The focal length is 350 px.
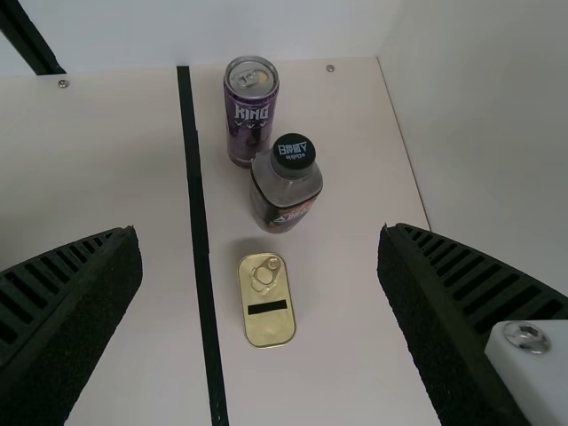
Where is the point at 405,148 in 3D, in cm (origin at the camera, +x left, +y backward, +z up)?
(-18.2, -52.5, 9.6)

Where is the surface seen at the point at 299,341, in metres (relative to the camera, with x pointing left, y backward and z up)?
(-0.018, -0.416, -0.154)

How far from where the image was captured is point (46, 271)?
0.271 ft

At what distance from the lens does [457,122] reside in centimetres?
41.4

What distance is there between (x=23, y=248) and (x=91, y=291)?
0.427 meters

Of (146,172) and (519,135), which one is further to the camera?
(146,172)

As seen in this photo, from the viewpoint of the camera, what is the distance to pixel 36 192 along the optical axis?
438 millimetres

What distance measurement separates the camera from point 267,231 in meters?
0.453

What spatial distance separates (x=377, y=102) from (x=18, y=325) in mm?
555

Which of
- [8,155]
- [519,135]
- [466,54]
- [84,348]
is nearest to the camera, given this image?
[84,348]

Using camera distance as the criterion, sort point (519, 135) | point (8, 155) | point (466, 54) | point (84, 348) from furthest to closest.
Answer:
point (8, 155) > point (466, 54) > point (519, 135) > point (84, 348)

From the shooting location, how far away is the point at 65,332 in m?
0.071

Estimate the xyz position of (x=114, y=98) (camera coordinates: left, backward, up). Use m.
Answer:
(0.244, -0.495, 0.164)

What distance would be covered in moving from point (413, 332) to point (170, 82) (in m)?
0.523

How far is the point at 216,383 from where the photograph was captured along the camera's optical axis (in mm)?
390

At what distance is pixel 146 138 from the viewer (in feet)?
1.572

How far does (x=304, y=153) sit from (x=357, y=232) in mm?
194

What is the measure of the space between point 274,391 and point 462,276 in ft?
1.211

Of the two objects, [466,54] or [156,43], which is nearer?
[466,54]

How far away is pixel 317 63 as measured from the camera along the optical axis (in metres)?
0.559

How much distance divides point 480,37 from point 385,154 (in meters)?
0.191

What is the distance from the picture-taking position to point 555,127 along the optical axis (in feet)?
0.979

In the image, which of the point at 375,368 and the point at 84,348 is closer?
the point at 84,348
